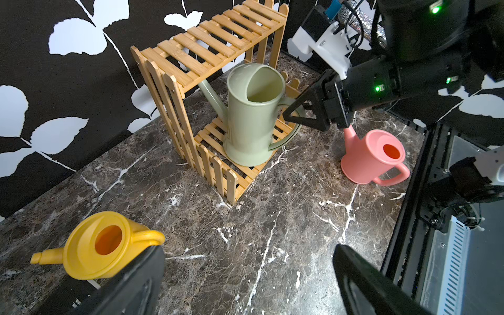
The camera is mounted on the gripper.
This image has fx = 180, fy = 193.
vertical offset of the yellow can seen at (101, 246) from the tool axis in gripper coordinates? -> 172 mm down
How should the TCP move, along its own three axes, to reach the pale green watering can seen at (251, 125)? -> 8 mm to the right, 27 mm down, 276 mm forward
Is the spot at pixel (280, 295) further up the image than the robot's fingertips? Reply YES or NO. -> NO
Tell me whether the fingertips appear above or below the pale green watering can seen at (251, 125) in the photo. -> below
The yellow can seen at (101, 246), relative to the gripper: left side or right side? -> left
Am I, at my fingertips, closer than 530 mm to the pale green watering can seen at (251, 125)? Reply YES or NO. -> YES
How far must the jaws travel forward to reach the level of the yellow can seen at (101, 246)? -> 131 mm
